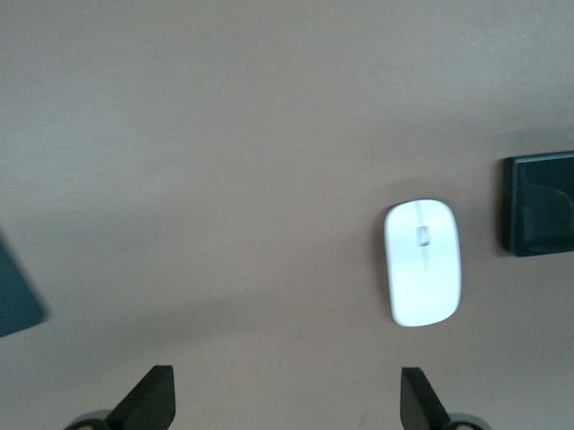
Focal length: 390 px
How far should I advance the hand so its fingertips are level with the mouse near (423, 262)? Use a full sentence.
Ignoring sideways offset, the mouse near (423, 262) is ahead of the fingertips along the gripper's pointing direction by 15.1 cm.

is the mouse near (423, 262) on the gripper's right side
yes

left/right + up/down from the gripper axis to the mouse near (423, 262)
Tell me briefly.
Move the gripper 10.0 cm right and 3.3 cm up.

